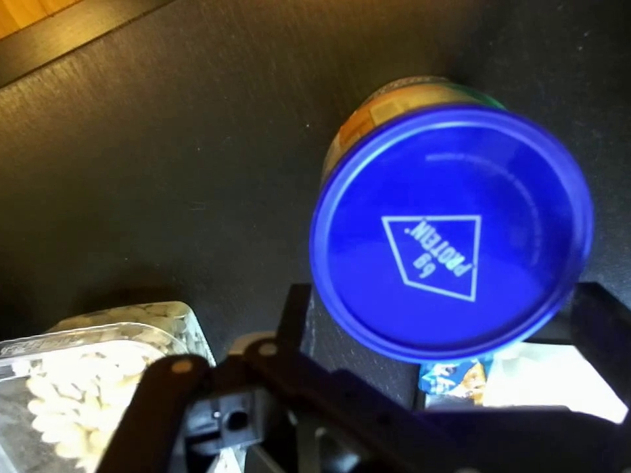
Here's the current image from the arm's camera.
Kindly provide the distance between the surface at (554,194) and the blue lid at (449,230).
Roughly 3.2 centimeters.
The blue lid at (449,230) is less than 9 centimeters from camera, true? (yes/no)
No.
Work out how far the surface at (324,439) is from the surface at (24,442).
Roughly 28.5 centimeters.
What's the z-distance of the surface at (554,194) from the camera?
Roughly 13.9 centimeters.
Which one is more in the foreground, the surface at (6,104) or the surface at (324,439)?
The surface at (324,439).
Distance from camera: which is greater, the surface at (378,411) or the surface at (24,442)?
The surface at (24,442).
